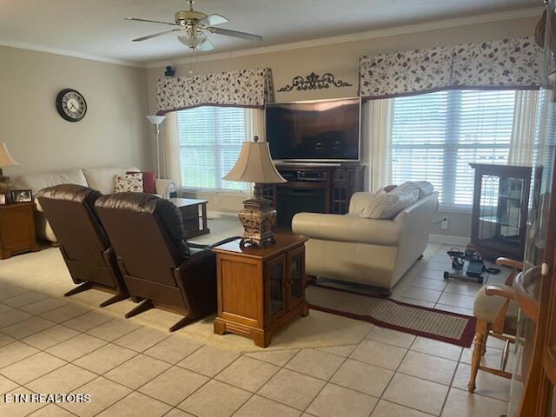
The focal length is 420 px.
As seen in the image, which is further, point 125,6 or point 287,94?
point 287,94

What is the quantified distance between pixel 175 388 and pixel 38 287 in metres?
2.31

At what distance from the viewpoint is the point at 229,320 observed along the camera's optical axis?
9.30ft

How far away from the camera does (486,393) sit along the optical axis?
221 cm

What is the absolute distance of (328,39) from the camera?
18.6 feet

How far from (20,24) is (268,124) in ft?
10.7

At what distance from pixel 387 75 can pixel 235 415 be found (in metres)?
4.50

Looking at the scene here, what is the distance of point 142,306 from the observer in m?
3.25

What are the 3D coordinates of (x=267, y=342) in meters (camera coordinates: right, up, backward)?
(-0.07, -0.88, -2.71)

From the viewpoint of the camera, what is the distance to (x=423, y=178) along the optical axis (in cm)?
538

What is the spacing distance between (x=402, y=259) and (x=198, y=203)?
10.1ft

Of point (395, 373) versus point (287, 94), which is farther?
point (287, 94)

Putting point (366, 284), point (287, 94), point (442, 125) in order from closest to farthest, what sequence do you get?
1. point (366, 284)
2. point (442, 125)
3. point (287, 94)

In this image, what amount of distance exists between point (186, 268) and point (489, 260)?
3.41m

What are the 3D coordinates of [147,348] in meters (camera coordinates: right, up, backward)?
(-0.85, -0.92, -2.72)

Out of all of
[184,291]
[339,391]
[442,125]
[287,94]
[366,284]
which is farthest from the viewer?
[287,94]

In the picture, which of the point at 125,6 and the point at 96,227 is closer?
the point at 96,227

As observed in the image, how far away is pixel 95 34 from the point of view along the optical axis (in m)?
5.22

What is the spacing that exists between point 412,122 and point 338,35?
152cm

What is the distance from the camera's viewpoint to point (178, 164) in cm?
747

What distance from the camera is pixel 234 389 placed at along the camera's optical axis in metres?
2.27

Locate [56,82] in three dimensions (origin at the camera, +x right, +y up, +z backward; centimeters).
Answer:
(-327, 187, -614)

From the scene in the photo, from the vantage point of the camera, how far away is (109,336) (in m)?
2.89
